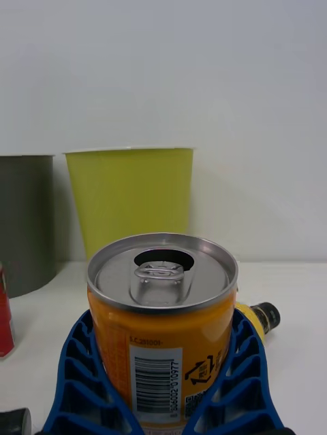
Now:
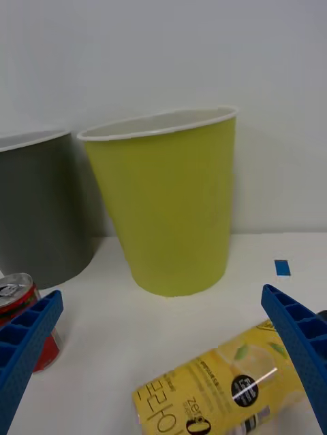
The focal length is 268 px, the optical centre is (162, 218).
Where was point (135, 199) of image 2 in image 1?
[107, 204]
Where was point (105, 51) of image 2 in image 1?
[92, 98]
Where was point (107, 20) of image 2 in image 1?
[97, 75]
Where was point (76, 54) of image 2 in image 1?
[67, 97]
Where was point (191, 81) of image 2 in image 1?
[159, 127]
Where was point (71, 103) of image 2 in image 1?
[56, 134]
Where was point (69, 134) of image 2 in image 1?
[51, 157]
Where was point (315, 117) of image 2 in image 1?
[253, 164]
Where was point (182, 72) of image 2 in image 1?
[153, 120]
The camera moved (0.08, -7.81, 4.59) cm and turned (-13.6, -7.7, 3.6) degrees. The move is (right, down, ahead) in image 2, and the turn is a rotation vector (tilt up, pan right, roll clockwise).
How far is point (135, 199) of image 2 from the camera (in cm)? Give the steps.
Match in image 1: (107, 204)
Lens distortion: small
With the camera's turn undone = (107, 204) rotated by (13.6, 7.7, -3.6) degrees = (140, 142)
Disparity in y = 142 - 199 = -57 px
Pixels from centre = 142 - 218 = -76 px
Depth = (focal length * move down - pixels from centre * move ahead) / disparity = (268 * (-7.81) - (-76) * 4.59) / (-57) = (-2093.08 - (-348.84)) / (-57) = -1744.24 / (-57) = 30.6 cm
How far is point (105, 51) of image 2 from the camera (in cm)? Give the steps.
Match in image 1: (92, 98)
Lens distortion: small
With the camera's turn undone = (92, 98) rotated by (13.6, 7.7, -3.6) degrees = (112, 20)
Disparity in y = 20 - 51 = -31 px
Pixels from centre = 20 - 218 = -198 px
Depth = (focal length * move down - pixels from centre * move ahead) / disparity = (268 * (-7.81) - (-198) * 4.59) / (-31) = (-2093.08 - (-908.82)) / (-31) = -1184.26 / (-31) = 38.2 cm
